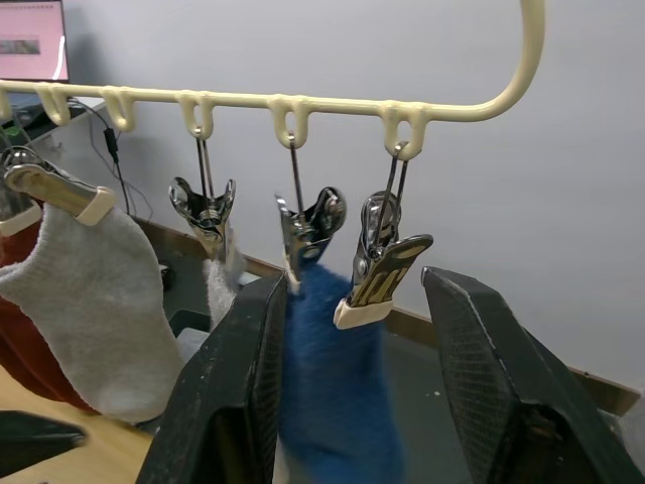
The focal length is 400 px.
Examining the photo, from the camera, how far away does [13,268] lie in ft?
0.64

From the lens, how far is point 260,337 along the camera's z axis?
7.1cm

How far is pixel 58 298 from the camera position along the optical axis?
8.40 inches

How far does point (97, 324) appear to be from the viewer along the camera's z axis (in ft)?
0.78

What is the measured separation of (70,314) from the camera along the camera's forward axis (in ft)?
0.73

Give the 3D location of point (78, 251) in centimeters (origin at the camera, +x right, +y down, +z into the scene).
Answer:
(-12.9, 0.7, 20.6)

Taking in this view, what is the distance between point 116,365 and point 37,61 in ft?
3.53

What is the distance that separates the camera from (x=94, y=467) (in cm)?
29.2

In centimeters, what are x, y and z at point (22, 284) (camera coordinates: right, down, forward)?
(-15.1, 2.3, 19.6)

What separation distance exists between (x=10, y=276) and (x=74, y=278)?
0.03 metres

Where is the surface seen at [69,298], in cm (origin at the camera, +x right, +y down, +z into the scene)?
(-14.1, 3.3, 21.7)

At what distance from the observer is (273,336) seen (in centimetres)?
7.7

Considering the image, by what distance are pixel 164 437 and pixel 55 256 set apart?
181 mm

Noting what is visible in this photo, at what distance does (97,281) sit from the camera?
0.22m

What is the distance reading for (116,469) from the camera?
0.29 meters

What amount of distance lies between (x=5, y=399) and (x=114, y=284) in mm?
215

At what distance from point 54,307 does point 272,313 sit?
0.19 m
